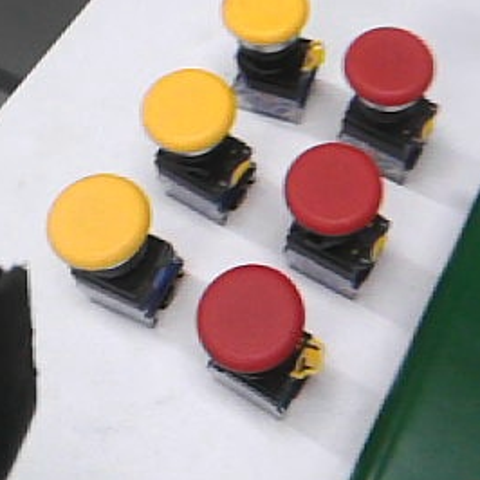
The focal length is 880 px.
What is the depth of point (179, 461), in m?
0.352
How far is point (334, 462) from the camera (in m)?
0.350
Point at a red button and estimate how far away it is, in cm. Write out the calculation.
Location: (249, 318)
Endpoints: (197, 319), (304, 319)
Size in pixels = 304 - 197 = 107 px
True size ≈ 3.7 cm
Distance from the camera = focal length * true size / size in pixels = 880 * 3.7 / 107 = 30.4 cm
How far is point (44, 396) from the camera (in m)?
0.366
